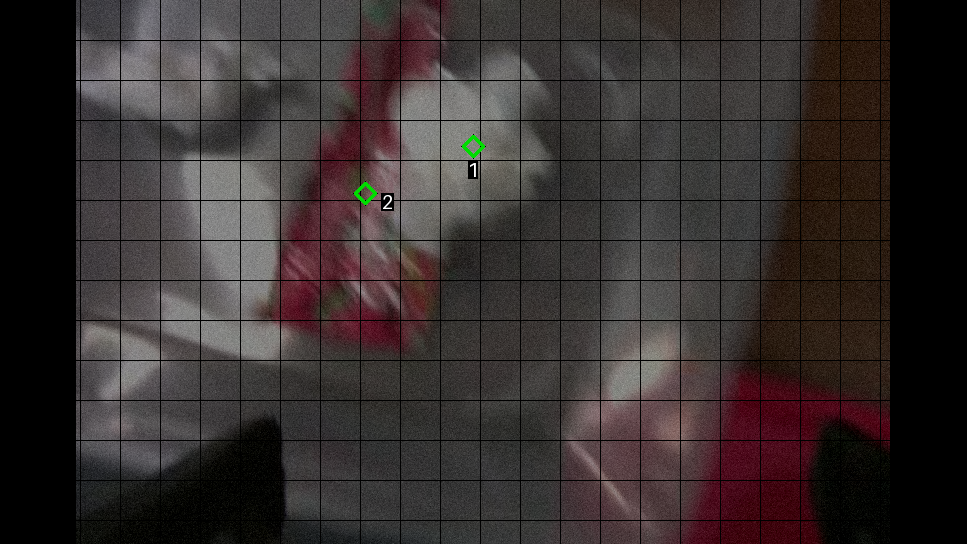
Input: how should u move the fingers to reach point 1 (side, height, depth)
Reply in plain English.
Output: To get to point 1: 0.027 m to the left, 0.000 m up and 0.139 m forward.
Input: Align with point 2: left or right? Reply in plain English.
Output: Left for point 2.
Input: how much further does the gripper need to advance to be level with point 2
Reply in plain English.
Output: 0.135 m in the pointing direction.
